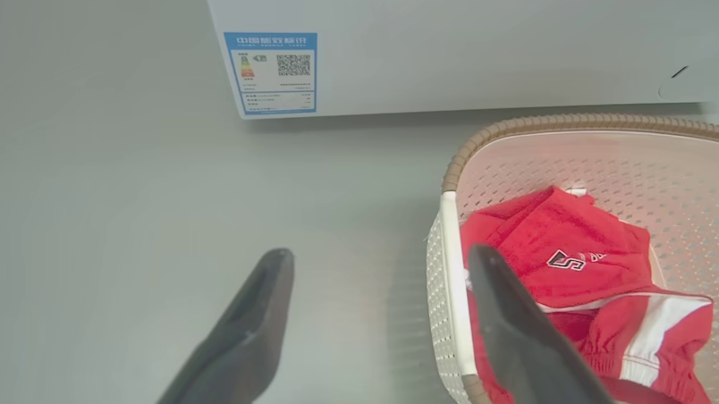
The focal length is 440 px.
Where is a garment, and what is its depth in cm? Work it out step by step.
Location: (637, 325)
Opposite edges: (508, 201), (694, 374)
Size in pixels = √((694 - 508)² + (374 - 201)²) = 254 px
True size ≈ 19.2 cm
Distance = focal length · true size / size in pixels = 440 · 19.2 / 254 = 33.3 cm
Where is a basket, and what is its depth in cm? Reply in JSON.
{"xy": [677, 173], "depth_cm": 37.4}
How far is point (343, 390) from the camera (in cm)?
37.7
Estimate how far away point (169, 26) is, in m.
0.47
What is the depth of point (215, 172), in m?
0.43
